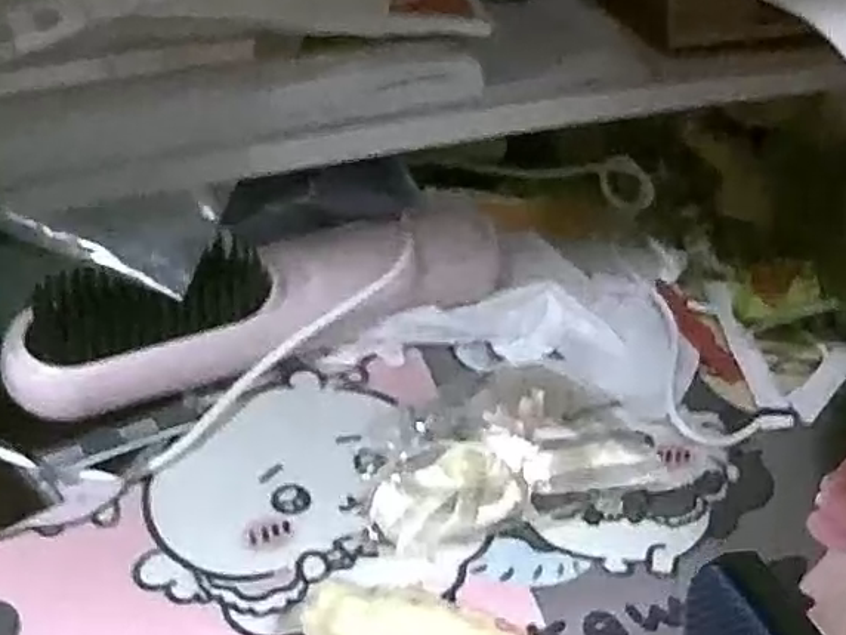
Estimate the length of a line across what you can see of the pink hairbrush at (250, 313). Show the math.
True size ≈ 4.3 cm
Edge pixels: (231, 240), (263, 358)
Apparent size = sqrt((263 - 231)^2 + (358 - 240)^2) = 122 px
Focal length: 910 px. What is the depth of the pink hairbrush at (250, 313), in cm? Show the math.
Distance = focal length * true size / apparent size = 910 * 4.3 / 122 = 32.1 cm
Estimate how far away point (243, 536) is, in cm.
26.8
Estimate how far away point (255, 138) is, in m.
0.325
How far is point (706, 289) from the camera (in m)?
0.365
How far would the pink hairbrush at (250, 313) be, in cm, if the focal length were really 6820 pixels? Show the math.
Distance = focal length * true size / apparent size = 6820 * 4.3 / 122 = 240.4 cm
